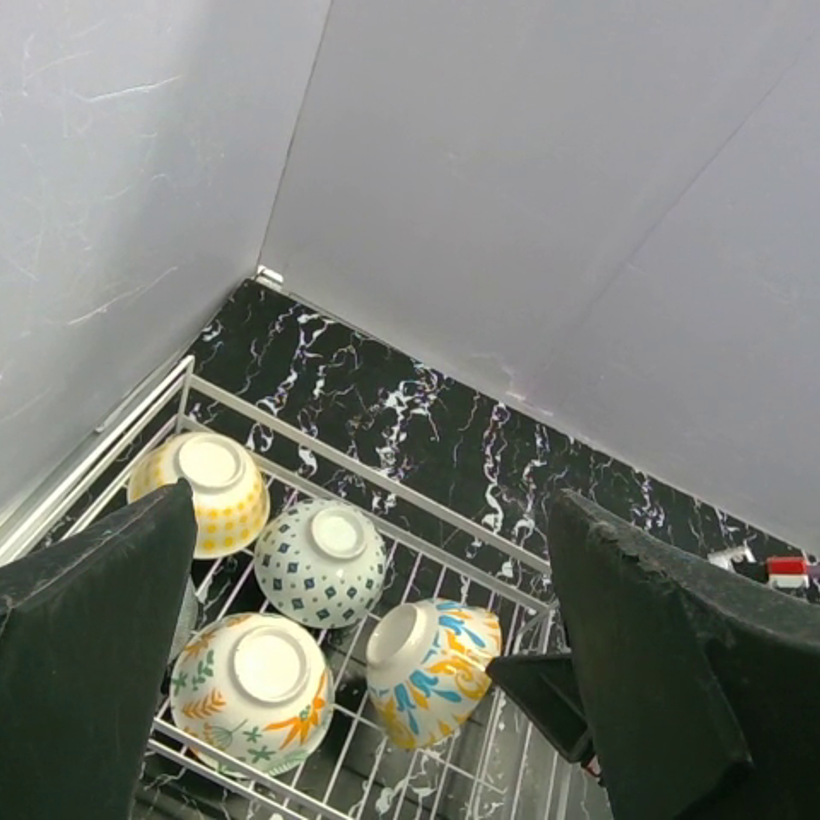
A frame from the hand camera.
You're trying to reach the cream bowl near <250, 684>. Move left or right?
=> left
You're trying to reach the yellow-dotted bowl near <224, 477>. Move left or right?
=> left
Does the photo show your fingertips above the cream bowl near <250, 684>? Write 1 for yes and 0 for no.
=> 1
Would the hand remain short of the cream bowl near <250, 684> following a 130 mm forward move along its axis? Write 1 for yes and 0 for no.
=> 0
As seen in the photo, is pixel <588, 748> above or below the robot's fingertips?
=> below
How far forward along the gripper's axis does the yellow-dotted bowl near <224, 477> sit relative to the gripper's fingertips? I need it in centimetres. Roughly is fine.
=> 23
